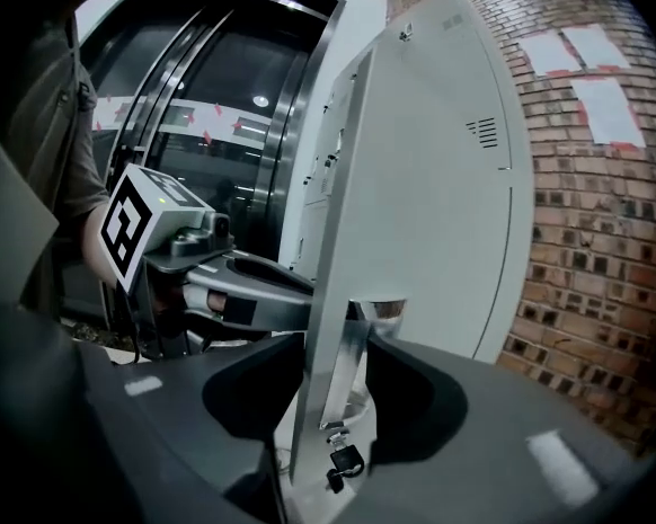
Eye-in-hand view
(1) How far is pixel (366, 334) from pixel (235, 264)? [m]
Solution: ~0.121 m.
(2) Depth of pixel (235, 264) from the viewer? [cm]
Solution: ~14.0 cm.
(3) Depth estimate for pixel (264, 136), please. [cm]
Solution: ~91.7 cm.
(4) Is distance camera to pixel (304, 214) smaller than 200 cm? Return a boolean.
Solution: True
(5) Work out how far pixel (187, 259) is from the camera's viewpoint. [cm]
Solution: ~10.2 cm.
